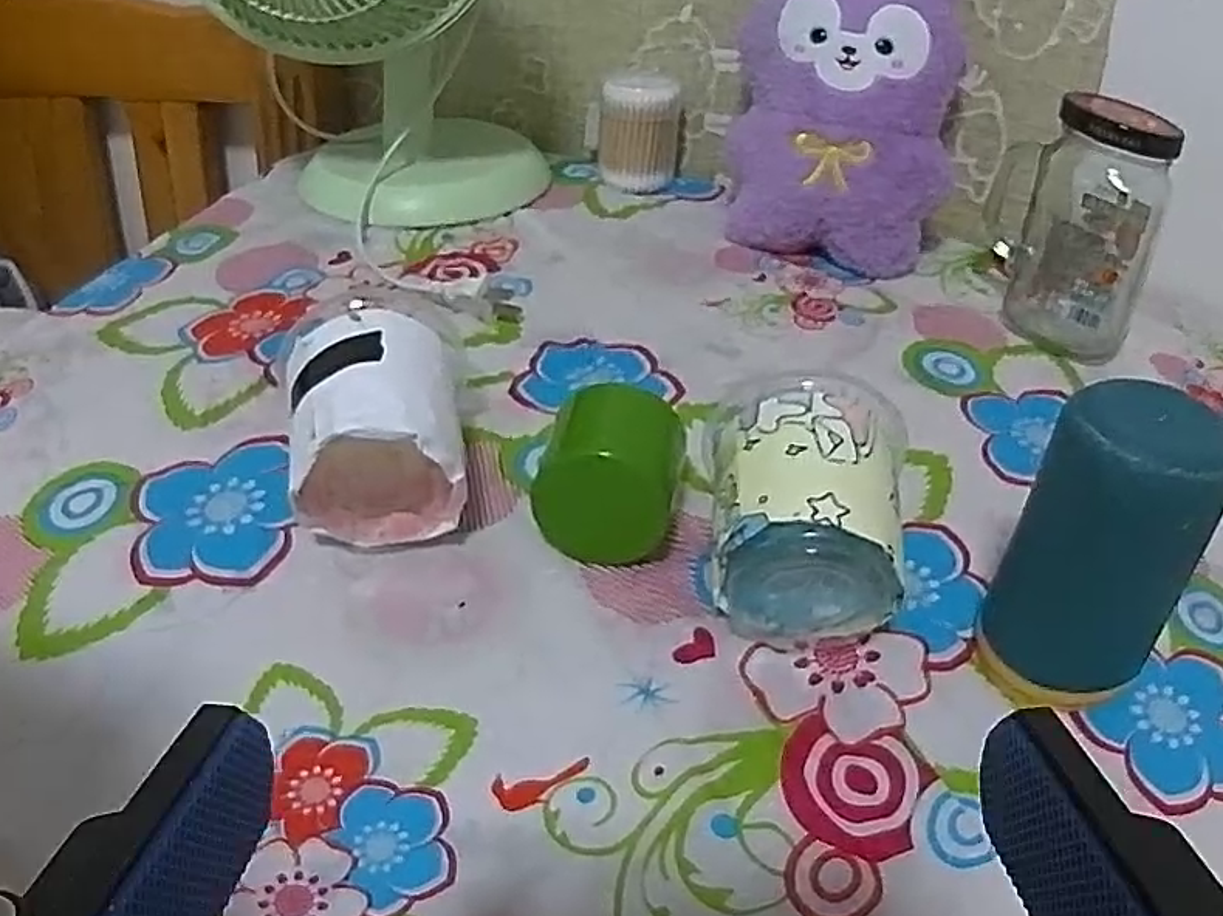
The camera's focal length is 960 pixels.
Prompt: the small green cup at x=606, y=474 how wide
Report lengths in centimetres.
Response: About 5.0 cm.

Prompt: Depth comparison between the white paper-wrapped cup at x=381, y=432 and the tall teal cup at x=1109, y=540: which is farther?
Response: The white paper-wrapped cup.

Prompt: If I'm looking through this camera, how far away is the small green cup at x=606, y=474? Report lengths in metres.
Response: About 0.322 m.

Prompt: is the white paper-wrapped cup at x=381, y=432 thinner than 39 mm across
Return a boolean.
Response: False

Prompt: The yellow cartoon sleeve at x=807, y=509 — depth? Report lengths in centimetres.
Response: About 28.8 cm.

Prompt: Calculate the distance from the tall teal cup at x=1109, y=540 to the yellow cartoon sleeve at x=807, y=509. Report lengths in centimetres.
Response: About 9.4 cm.

